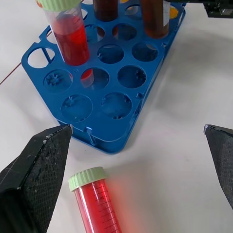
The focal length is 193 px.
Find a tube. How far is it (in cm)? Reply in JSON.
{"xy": [95, 201], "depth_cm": 15.5}
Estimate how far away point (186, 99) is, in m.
0.222
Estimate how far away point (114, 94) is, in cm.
17.9
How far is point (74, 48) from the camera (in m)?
0.169
